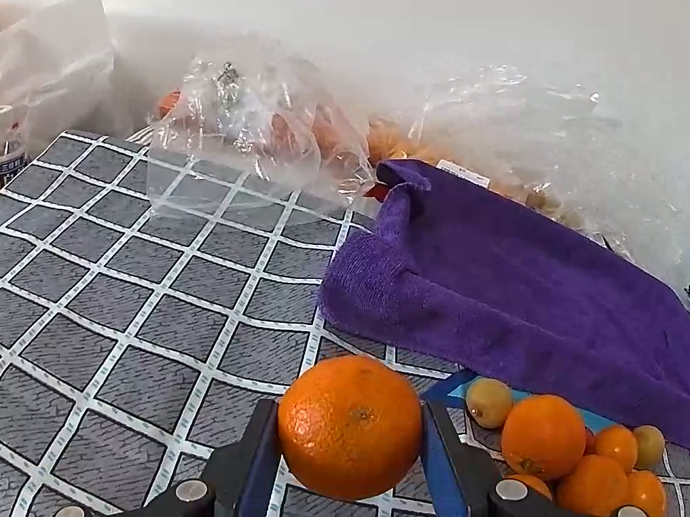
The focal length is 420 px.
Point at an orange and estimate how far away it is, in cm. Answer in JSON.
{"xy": [350, 416], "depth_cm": 10.0}
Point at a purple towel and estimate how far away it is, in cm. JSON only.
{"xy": [464, 276], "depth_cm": 29.6}
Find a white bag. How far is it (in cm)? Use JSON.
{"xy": [49, 68], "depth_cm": 30.5}
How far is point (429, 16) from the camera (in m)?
0.395
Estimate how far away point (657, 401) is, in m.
0.217
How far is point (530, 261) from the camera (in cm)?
35.6
